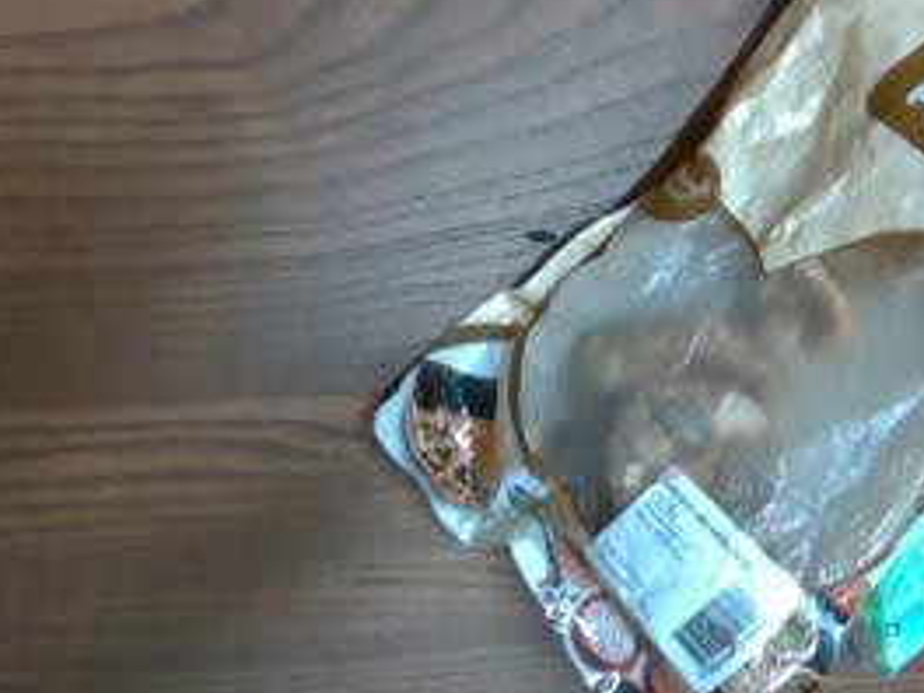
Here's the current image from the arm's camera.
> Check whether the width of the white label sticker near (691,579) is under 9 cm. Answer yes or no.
Yes
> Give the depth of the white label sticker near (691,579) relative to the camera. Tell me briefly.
The white label sticker near (691,579) lies at roughly 0.293 m from the camera.
